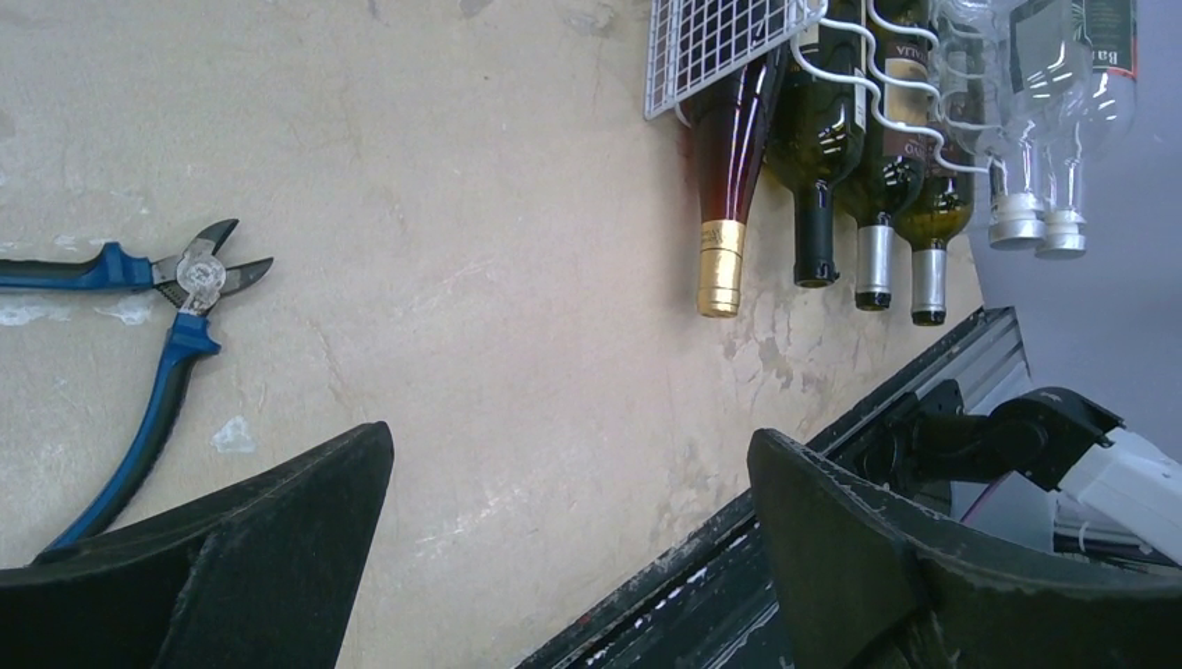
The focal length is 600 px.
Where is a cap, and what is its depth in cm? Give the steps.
Location: (724, 233)
Endpoints: (717, 317), (724, 218)
Apparent span = √((724 - 717)² + (317 - 218)²) = 99 px
Physical span ≈ 6.7 cm
Depth = focal length · physical span / apparent span = 600 · 6.7 / 99 = 40.6 cm
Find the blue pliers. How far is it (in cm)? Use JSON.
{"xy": [190, 278], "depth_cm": 25.1}
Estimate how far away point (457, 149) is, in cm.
34.7
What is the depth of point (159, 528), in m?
0.083
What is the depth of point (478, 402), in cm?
34.1
